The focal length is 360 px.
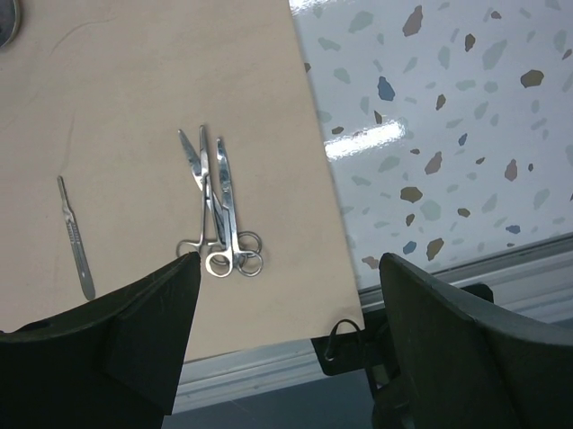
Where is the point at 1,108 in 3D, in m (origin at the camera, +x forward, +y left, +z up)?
(0.298, 0.238, 0.088)

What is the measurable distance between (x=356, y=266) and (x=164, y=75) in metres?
0.25

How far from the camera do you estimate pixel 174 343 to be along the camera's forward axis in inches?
4.59

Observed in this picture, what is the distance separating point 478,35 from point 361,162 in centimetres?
13.7

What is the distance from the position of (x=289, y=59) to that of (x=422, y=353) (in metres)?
0.25

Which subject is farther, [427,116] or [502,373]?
[427,116]

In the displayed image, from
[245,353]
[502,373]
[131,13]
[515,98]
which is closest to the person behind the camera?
[502,373]

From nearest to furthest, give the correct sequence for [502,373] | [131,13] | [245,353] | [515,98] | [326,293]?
[502,373]
[131,13]
[515,98]
[326,293]
[245,353]

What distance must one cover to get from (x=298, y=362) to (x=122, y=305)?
361 mm

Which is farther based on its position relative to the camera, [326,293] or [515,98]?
[326,293]

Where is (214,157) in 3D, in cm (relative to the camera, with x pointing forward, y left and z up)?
(31.6, 6.4, 5.0)

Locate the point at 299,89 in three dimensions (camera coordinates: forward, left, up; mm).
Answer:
(294, -11, 103)

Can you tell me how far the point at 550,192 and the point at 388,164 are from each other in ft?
0.54

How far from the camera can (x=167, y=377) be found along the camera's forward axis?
0.11 meters

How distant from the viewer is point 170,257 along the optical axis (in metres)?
0.35

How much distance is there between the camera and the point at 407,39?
28.2cm

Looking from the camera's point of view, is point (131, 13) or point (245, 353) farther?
point (245, 353)

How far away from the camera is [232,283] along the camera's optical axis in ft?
1.20

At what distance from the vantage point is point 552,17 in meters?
0.28

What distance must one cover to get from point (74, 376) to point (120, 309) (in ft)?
0.07

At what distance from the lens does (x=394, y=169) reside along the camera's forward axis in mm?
324

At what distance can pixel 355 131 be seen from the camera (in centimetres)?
31.1

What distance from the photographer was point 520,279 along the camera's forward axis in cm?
37.2
